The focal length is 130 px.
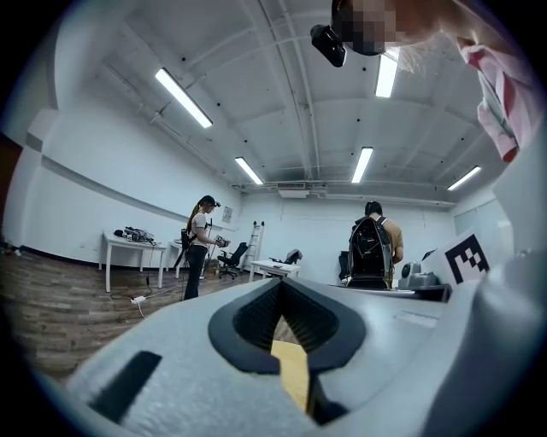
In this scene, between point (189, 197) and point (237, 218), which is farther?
point (237, 218)

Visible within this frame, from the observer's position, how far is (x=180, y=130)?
2244mm

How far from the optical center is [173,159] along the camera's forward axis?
2424 mm

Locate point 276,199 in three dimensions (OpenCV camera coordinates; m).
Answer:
(0.023, -0.656, 4.599)

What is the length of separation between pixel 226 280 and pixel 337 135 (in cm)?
426.0

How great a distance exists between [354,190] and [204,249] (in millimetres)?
4363

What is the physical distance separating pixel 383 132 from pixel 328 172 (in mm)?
1887

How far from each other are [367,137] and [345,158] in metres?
0.809

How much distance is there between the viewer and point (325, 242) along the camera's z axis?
12.195 ft

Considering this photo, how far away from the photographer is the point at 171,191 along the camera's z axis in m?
2.495

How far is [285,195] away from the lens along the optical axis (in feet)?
14.026

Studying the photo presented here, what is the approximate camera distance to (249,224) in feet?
15.238

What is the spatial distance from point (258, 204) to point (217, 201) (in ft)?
4.919

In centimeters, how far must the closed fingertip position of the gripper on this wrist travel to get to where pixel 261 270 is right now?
421.9

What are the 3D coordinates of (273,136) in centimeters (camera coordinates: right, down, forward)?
(-4.3, -180.9, 261.8)

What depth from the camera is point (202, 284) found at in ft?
7.607

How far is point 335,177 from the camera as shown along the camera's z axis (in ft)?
12.484

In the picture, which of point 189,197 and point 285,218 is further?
point 285,218

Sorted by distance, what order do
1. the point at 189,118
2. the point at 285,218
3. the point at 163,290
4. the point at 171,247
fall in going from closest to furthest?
the point at 163,290 < the point at 189,118 < the point at 171,247 < the point at 285,218

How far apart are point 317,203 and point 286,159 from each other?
174.2cm

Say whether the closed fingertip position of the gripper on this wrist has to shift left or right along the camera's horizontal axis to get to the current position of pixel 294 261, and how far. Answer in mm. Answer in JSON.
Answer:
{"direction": "right", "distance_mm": 490}

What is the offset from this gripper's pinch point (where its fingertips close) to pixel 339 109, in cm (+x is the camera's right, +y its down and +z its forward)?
(113.0, -198.3, 165.2)

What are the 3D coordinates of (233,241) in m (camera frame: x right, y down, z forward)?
(-1.563, 0.915, 4.616)

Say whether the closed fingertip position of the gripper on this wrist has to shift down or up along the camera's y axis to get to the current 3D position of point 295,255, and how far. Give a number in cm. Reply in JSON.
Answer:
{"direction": "down", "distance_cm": 95.0}

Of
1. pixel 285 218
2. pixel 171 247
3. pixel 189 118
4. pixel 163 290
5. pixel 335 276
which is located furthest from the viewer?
pixel 285 218

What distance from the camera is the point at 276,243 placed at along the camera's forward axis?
414.0cm

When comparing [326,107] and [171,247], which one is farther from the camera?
[171,247]
